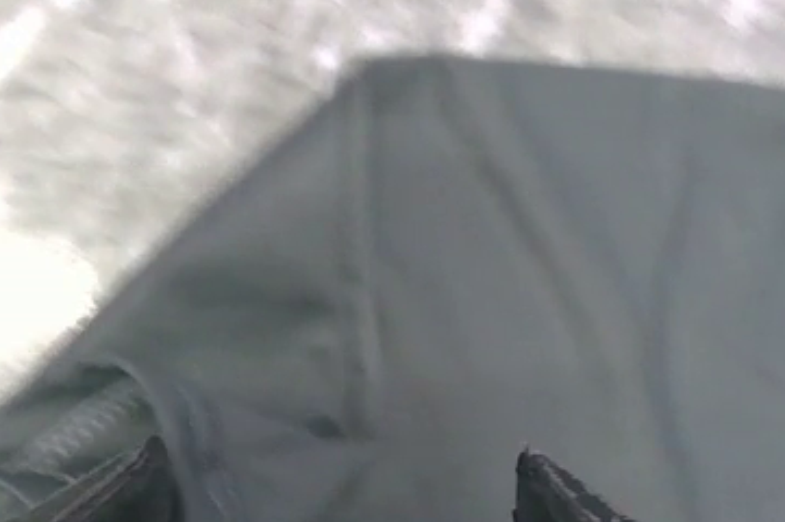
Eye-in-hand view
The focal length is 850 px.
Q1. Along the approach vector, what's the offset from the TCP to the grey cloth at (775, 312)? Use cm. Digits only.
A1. 9.8

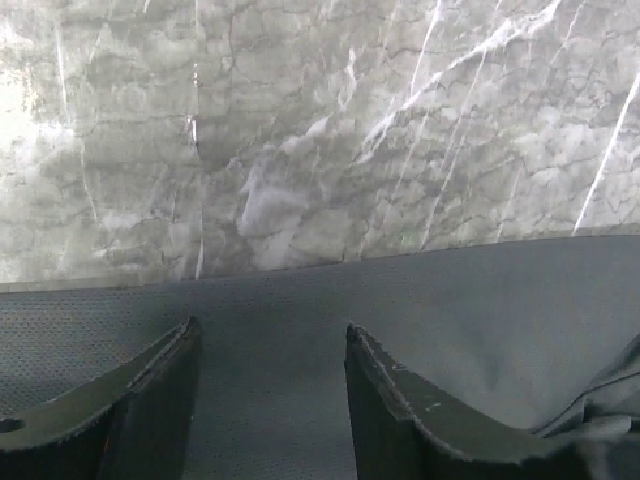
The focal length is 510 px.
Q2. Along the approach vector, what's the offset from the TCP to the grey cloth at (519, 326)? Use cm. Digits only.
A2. 4.1

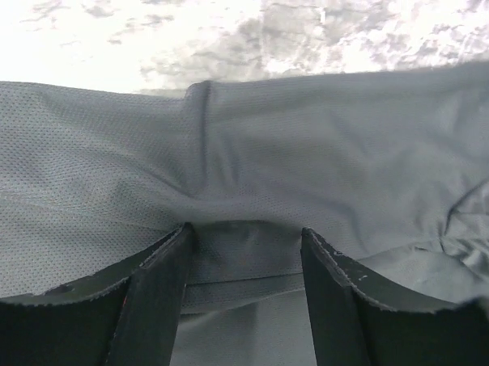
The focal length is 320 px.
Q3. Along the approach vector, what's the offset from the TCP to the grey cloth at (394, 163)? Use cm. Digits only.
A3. 5.0

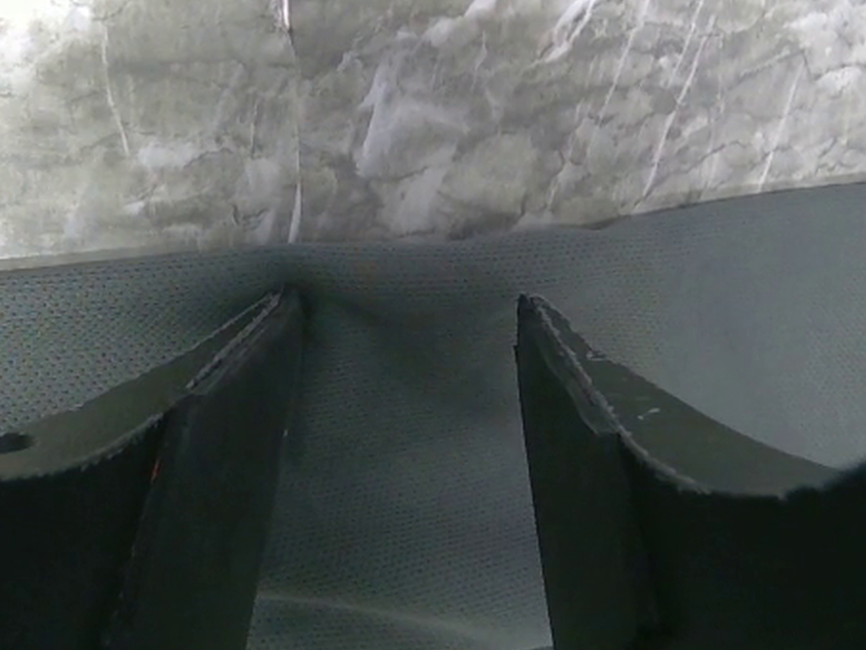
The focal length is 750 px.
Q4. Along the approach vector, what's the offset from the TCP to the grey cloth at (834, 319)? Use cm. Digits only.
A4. 3.6

